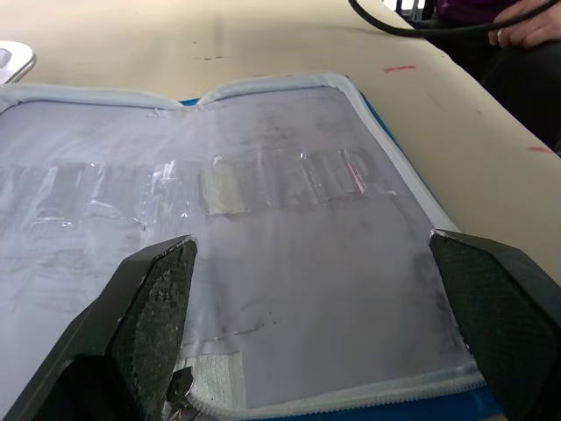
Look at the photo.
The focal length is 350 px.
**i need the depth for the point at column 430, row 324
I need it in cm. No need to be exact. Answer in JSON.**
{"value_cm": 9}

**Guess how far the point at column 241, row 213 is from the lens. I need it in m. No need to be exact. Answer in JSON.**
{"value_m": 0.11}

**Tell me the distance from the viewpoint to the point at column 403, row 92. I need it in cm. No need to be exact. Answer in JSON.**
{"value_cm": 18}

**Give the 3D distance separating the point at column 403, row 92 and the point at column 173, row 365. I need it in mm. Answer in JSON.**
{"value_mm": 162}

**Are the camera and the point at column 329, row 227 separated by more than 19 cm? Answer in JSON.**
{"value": false}

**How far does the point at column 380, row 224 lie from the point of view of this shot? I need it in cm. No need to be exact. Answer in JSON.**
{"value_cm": 11}

